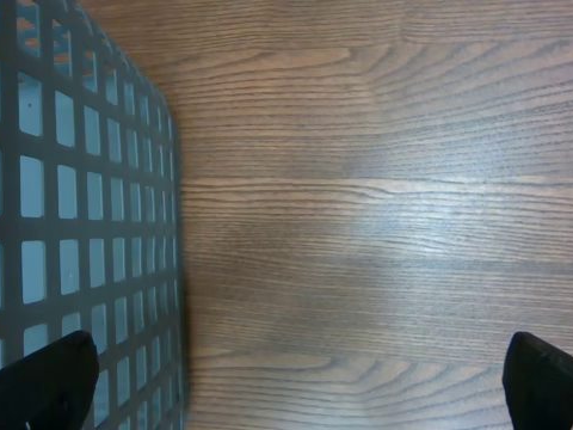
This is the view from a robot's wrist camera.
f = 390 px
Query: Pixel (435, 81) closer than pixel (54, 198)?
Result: no
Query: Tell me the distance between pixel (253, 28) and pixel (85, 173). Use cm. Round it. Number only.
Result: 24
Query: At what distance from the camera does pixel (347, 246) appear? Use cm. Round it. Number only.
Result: 35
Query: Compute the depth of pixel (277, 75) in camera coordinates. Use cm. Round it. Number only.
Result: 37
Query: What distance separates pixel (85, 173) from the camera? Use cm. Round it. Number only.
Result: 21
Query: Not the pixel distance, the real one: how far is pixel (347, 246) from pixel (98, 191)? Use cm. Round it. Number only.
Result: 21
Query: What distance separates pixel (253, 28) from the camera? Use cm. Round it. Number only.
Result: 38
